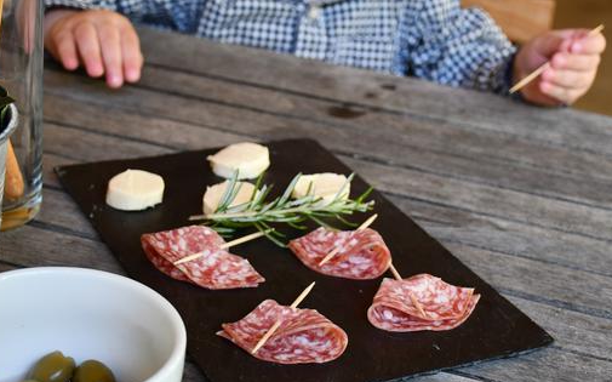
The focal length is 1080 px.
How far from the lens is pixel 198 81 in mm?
1364

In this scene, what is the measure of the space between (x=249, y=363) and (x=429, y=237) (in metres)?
0.29

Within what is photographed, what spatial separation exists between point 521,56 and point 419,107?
0.93 feet

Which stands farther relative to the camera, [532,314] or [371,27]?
[371,27]

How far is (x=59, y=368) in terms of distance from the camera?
2.36ft

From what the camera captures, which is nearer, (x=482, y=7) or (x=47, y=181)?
(x=47, y=181)

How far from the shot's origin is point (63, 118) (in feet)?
4.03

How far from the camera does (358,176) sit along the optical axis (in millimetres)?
1147

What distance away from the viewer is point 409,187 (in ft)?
3.74

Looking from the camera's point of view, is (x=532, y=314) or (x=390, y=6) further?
(x=390, y=6)

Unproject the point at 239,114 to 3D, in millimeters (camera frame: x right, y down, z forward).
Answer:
(-79, -90, 1286)

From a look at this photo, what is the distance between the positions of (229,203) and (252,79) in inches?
16.0

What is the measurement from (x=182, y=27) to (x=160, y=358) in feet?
3.92

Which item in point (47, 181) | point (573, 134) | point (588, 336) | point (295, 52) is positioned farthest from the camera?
point (295, 52)

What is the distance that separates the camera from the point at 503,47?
1.74 metres

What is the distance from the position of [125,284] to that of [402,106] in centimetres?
70

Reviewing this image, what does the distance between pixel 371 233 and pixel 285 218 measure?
0.09m

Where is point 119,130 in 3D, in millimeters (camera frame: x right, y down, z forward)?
(-208, -67, 1209)

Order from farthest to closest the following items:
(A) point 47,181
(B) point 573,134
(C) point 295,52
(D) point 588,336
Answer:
(C) point 295,52, (B) point 573,134, (A) point 47,181, (D) point 588,336

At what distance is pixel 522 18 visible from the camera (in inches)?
77.8

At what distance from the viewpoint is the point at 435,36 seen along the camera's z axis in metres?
1.82

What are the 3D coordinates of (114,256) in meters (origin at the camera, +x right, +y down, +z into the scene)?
(-0.17, 0.06, 0.94)

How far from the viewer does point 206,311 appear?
86cm
